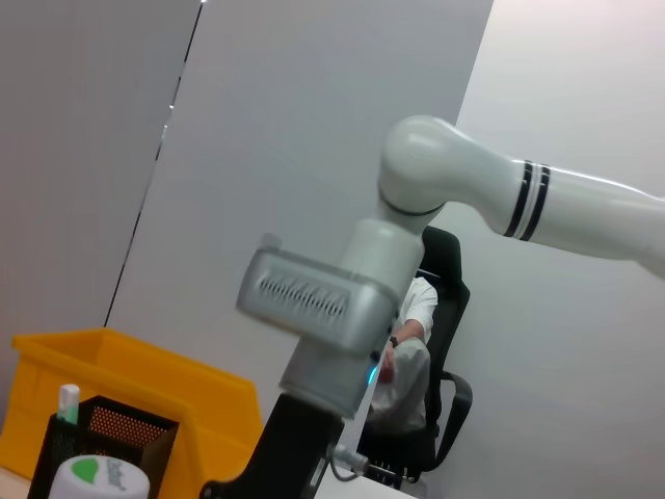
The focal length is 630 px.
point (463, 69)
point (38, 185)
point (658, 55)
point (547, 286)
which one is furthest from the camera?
point (547, 286)

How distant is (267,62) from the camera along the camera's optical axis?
0.905 m

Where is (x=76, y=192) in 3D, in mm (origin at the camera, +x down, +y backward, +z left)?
(-70, -755, 294)

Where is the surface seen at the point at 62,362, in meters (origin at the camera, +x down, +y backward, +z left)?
(0.094, -0.543, 0.222)

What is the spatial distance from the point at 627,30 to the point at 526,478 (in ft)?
5.961

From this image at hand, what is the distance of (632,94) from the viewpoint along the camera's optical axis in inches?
92.46

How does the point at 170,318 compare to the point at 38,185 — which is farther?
the point at 170,318

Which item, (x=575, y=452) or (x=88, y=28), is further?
(x=575, y=452)

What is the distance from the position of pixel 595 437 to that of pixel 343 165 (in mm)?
2240

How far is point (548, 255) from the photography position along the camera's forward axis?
261.9cm

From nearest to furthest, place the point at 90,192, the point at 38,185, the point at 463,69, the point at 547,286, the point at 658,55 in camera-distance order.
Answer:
the point at 38,185 → the point at 90,192 → the point at 463,69 → the point at 658,55 → the point at 547,286

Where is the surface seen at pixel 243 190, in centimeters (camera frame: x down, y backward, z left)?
(-8.8, -91.0, 11.6)

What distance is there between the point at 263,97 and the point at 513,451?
7.389 ft

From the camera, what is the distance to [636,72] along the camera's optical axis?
234.2 centimetres

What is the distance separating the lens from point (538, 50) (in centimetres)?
238.0

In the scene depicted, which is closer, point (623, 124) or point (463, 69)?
point (463, 69)

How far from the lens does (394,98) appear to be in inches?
34.93

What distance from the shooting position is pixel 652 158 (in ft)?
7.742

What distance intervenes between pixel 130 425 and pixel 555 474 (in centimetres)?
256.3

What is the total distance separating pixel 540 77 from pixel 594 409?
53.46 inches

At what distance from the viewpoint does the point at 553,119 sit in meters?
2.391

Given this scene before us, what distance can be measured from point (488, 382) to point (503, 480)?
16.67 inches

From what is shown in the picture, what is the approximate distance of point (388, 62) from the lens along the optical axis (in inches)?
34.97
